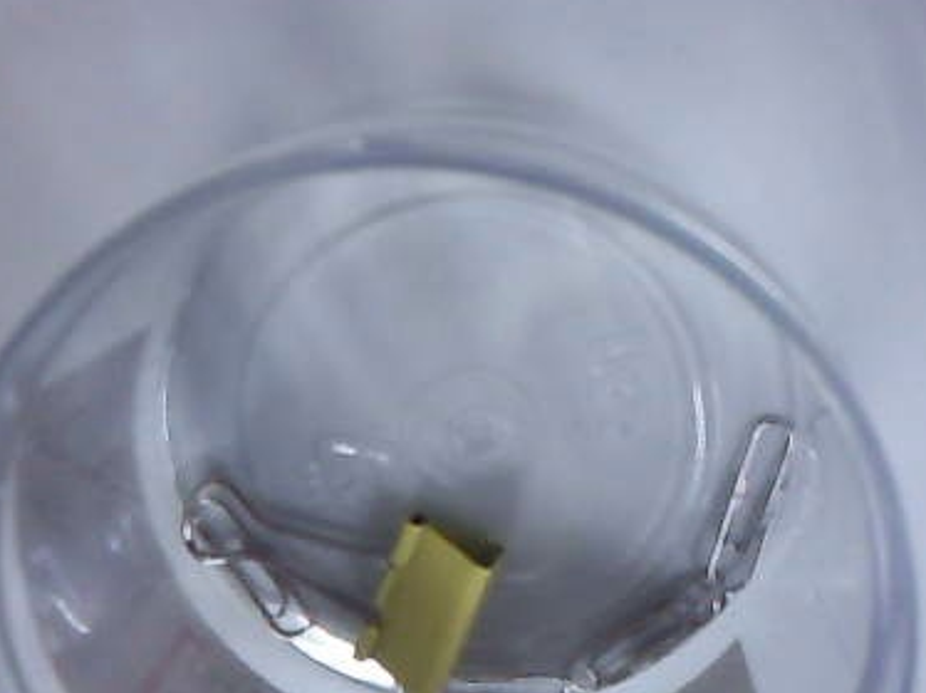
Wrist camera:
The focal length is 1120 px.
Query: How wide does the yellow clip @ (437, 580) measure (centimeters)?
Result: 1.6 centimeters
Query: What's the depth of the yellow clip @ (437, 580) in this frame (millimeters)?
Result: 172 millimeters
